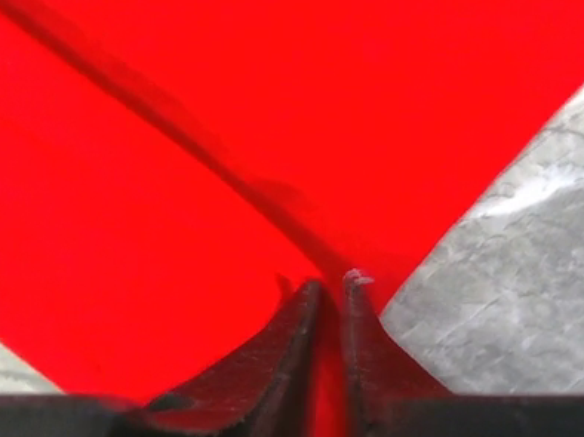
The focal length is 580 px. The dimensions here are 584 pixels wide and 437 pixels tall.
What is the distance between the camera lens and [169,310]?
178 millimetres

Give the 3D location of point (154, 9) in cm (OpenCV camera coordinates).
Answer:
(-3.6, -5.5, 15.7)

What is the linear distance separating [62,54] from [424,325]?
0.423 feet

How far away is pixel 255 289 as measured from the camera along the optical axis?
0.572ft

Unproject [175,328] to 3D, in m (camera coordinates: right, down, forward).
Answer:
(-0.035, 0.033, 0.180)

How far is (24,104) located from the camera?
0.167 m

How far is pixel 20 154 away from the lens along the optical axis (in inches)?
6.72

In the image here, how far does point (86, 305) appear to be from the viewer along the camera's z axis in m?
0.180

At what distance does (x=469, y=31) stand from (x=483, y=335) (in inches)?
3.56

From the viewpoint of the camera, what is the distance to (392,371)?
8.8 cm

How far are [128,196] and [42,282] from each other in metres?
0.038

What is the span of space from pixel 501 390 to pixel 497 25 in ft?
0.365

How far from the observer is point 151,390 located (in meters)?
0.185

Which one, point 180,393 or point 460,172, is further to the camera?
point 460,172

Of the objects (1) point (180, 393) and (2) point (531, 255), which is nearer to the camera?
(1) point (180, 393)

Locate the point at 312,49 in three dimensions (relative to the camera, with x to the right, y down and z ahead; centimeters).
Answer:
(0.6, -4.5, 15.6)

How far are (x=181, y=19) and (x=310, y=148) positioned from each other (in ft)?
0.157

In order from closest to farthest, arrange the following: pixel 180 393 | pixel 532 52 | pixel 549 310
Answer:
pixel 180 393, pixel 532 52, pixel 549 310

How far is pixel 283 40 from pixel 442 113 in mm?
47

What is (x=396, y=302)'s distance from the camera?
176 millimetres

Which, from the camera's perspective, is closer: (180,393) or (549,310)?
(180,393)

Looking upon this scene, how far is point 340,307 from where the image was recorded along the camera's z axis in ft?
0.560

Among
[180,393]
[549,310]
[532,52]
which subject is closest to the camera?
[180,393]
